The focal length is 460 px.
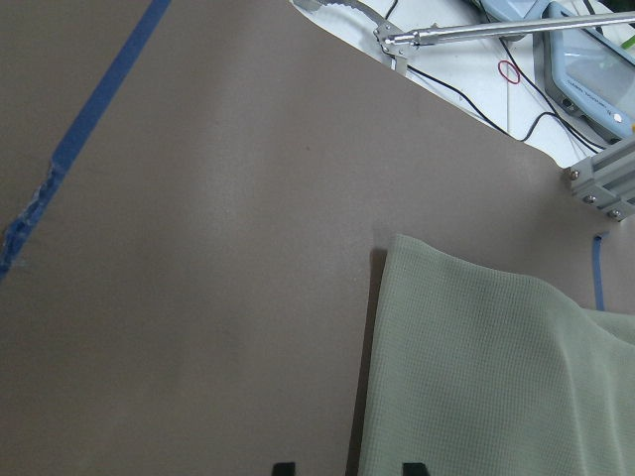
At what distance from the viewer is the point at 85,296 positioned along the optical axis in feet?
0.693

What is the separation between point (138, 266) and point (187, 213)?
39 millimetres

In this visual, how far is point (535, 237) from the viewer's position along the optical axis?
378mm

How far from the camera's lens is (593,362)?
352 millimetres

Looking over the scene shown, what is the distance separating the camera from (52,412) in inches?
7.43

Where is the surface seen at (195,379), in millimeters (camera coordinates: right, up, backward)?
(-58, -66, -219)

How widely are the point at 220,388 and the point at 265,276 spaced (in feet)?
0.209

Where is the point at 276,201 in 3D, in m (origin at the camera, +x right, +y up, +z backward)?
(-0.025, 0.024, -0.278)

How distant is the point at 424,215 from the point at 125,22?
230mm

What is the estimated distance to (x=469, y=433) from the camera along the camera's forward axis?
27.6 centimetres

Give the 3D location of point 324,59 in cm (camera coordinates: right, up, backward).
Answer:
(0.5, 13.5, -34.5)

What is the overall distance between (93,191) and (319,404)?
158 mm

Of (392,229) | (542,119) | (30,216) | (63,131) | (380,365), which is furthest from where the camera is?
(542,119)

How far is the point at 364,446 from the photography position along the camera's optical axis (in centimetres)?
24.3

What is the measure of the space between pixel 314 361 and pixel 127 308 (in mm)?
99

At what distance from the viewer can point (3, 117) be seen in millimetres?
225

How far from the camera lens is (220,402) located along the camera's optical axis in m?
0.220

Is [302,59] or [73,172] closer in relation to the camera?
[73,172]

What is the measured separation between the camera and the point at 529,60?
2.341ft

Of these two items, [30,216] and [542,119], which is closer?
[30,216]

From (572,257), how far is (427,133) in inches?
6.53

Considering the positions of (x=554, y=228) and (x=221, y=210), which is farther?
(x=554, y=228)

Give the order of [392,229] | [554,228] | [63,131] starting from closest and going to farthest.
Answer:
1. [63,131]
2. [392,229]
3. [554,228]
